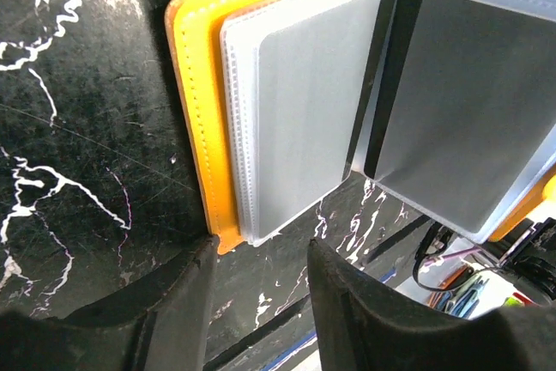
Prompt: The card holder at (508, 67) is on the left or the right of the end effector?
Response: right

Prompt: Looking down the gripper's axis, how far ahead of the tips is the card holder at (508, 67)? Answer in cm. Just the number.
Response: 0.9

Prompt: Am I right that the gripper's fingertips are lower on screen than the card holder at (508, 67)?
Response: yes

